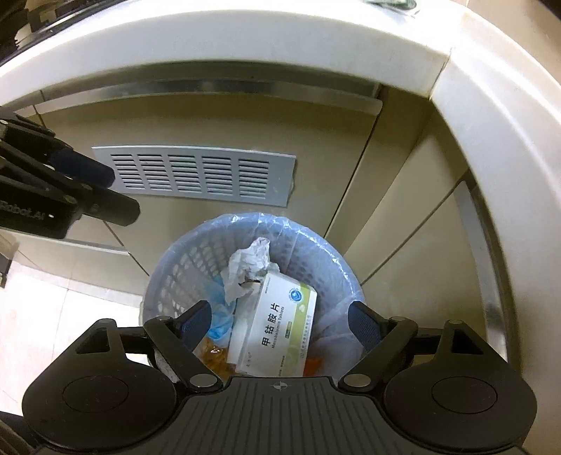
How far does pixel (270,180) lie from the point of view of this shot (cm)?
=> 26.2 centimetres.
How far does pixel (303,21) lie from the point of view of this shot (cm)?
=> 10.9 centimetres.
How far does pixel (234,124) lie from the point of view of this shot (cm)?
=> 20.6 centimetres.
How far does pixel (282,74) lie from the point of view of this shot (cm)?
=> 16.1 centimetres.
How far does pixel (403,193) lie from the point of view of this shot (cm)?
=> 22.6 centimetres.
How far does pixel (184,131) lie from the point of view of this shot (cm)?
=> 21.3 centimetres.
